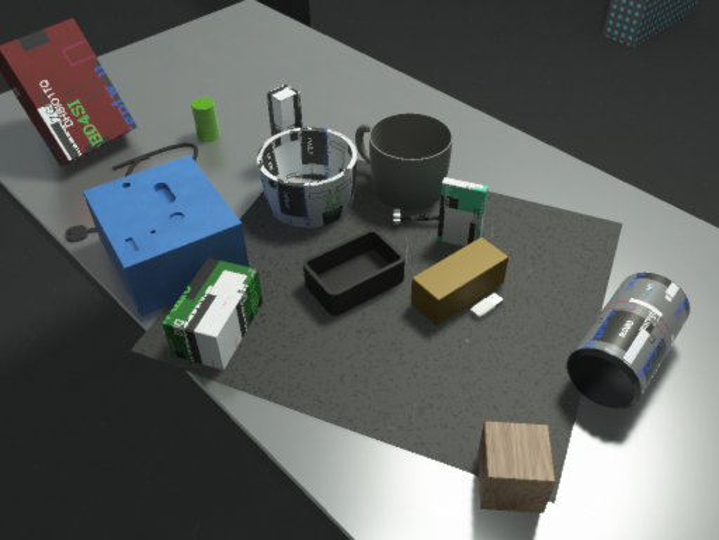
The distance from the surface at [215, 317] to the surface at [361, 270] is 7 in.
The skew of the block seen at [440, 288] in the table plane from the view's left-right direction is 38 deg.
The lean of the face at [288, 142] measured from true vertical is 3 deg.
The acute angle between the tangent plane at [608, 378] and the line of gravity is 0 deg.
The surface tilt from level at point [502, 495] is 90 deg.
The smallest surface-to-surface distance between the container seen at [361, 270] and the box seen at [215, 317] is 2 in.
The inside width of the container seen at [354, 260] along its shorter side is 2 in.
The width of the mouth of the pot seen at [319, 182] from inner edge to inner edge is 4 in.
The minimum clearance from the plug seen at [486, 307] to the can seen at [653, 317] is 4 in.
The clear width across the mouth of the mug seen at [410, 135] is 4 in.
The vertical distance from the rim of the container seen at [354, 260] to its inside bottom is 1 in.
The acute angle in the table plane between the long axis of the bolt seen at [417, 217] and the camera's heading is 88 deg.
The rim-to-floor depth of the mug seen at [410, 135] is 3 in.
